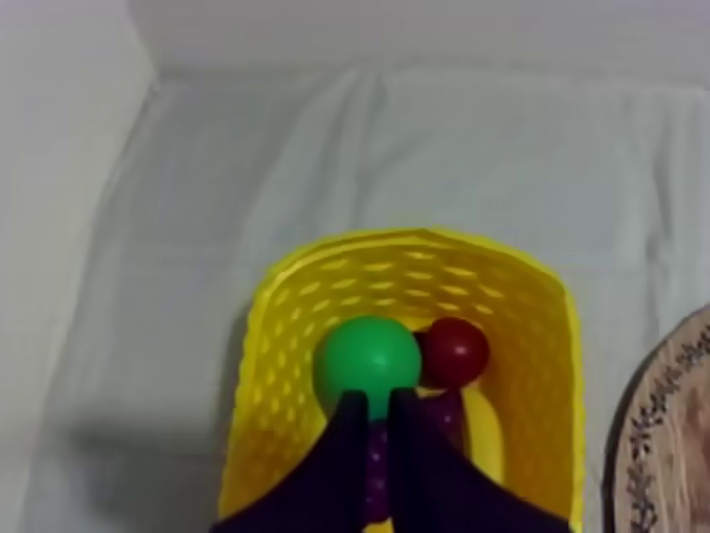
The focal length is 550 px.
The camera sees the spot at (537,343) at a depth of 12.8 inches.
Looking at the spot at (381,226) and the spot at (333,255), the camera sits closer to the spot at (333,255).
Between the spot at (333,230) and the spot at (377,282), the nearer to the camera turns out to be the spot at (377,282).
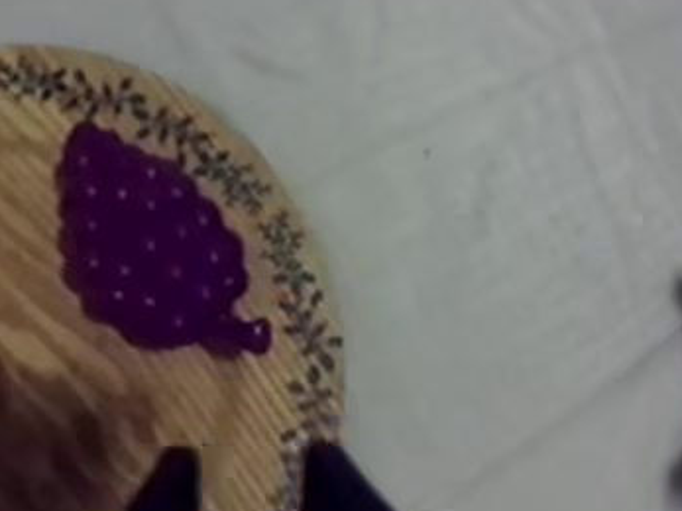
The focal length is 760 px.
The camera sees the spot at (260,325) at a depth of 15.2 inches.
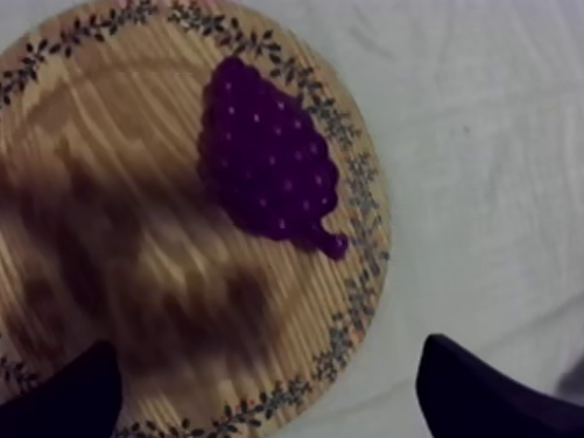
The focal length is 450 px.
The camera sees the spot at (276,326) at a depth of 12.2 inches.
